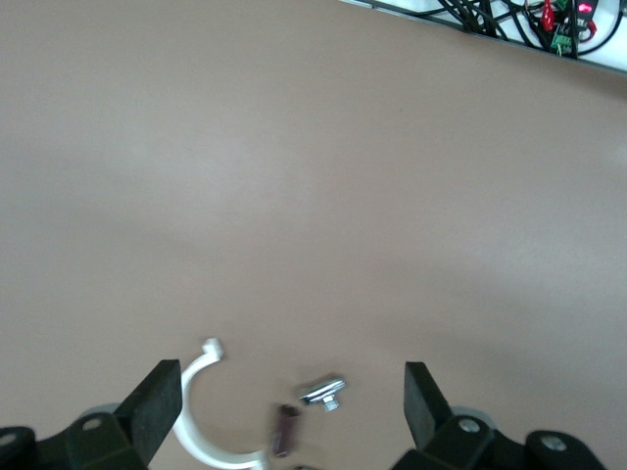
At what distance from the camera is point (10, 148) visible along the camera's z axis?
21.36 inches

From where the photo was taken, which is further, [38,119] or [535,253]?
[38,119]

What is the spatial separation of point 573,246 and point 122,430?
552 millimetres

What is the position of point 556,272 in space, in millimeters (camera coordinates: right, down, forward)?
(317, 44, 496)

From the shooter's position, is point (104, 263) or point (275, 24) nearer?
point (275, 24)

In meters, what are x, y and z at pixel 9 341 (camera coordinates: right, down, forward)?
(-0.455, 0.151, 0.558)

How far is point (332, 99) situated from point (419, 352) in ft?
1.187

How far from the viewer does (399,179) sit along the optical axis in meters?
0.505

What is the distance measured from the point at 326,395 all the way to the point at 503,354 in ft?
0.797

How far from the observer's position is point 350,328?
0.520m

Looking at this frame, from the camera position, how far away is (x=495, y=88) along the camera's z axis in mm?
490

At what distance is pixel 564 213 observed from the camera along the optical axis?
0.492 metres

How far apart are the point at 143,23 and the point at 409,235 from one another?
18.37 inches

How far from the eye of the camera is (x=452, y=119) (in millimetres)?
496

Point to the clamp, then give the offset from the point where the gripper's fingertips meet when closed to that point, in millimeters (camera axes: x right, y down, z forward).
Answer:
[186, 430], offset (-172, 206, 363)

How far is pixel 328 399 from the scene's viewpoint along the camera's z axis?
20.13 inches

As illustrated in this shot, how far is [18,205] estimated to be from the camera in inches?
21.50
